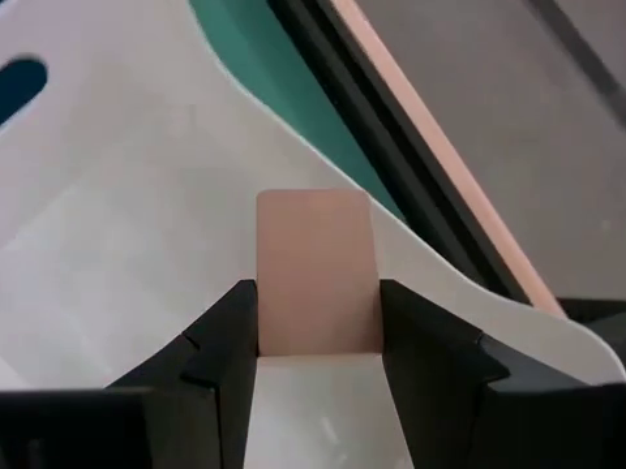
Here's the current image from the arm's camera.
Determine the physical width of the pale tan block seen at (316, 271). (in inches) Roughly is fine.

It measures about 1 inch.

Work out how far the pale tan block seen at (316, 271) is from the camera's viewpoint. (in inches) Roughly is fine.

It's 4 inches away.

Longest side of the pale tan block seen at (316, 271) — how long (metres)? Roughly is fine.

0.04 metres, roughly.

